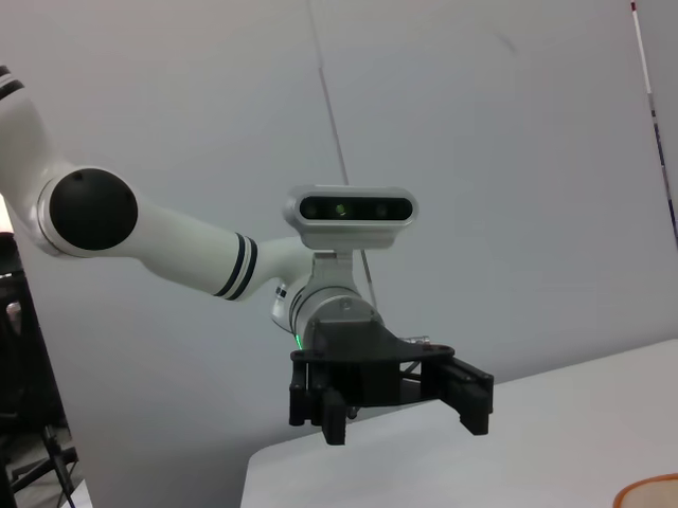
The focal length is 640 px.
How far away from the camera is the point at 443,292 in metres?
0.853

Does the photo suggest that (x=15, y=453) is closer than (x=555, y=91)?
No

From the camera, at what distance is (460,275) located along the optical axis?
33.62 inches

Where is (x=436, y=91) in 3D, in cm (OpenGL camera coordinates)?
(11.7, 21.1, -82.8)

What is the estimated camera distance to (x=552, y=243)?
86.5 cm

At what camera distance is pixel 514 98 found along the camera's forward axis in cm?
84.1

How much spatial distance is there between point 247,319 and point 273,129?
0.243 metres

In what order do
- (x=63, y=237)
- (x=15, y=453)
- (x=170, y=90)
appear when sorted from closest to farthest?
(x=63, y=237) < (x=170, y=90) < (x=15, y=453)

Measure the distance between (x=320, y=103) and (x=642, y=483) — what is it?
21.51 inches

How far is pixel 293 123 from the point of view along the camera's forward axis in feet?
2.657

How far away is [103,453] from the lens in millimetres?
815

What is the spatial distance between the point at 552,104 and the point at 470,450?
1.502ft

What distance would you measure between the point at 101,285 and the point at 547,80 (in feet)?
2.052

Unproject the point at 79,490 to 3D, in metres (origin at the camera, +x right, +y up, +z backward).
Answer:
(-0.875, -0.773, -2.129)

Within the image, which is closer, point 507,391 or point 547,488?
point 547,488

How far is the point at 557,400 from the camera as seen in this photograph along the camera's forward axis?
2.524 ft

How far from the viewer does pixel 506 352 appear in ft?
2.856

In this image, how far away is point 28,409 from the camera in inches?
93.06

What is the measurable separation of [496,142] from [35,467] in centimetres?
236.5

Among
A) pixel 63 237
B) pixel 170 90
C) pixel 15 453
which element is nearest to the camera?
pixel 63 237

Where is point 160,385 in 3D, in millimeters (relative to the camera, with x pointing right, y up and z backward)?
(-235, -165, -816)

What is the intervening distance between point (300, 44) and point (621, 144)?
0.443 meters

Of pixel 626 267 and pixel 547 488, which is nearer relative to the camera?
pixel 547 488
